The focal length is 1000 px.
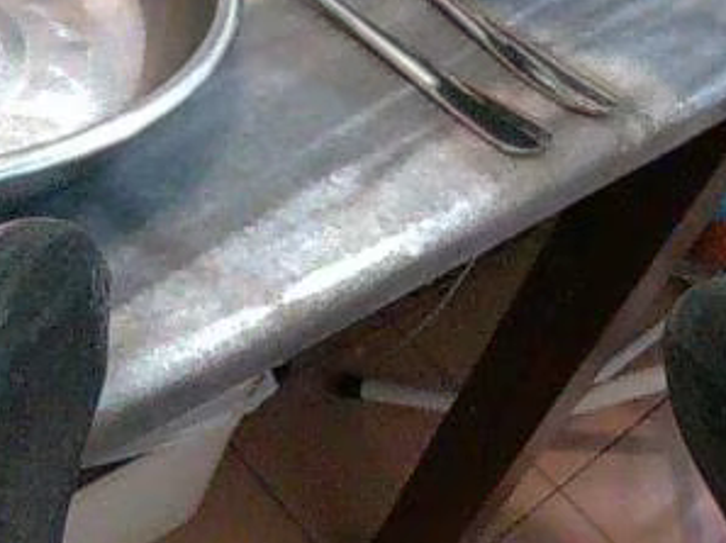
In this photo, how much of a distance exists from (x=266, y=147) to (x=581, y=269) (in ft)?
1.357

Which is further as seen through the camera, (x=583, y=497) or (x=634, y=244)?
(x=583, y=497)

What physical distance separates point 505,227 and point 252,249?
0.215 feet

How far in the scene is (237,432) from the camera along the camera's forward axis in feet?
3.310

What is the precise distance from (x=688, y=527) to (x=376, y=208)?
98.4 cm

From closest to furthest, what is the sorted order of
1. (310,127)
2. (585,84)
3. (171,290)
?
(171,290) < (310,127) < (585,84)

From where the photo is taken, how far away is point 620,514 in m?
1.079

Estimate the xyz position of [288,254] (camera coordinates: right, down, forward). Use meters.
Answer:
(-0.015, -0.004, 0.200)

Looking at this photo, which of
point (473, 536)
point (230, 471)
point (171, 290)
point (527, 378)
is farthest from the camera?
point (230, 471)

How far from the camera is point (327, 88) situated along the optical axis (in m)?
0.241

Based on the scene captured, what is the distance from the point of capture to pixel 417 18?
27.8 cm

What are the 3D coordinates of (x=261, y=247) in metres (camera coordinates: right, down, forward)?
(-0.020, -0.005, 0.199)

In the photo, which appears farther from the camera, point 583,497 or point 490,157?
point 583,497

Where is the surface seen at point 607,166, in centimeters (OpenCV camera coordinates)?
(6.4, -2.8, 26.0)

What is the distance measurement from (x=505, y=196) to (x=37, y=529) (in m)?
0.167

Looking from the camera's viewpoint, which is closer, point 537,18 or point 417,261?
point 417,261

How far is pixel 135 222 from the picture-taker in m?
0.193

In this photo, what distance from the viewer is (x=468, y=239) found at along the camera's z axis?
223 mm

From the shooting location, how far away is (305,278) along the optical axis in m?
0.197

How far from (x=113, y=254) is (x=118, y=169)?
0.076ft

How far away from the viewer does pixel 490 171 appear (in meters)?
0.238

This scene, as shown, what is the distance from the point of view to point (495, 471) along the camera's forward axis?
74.1 cm

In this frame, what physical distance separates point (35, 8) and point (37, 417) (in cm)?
17.2
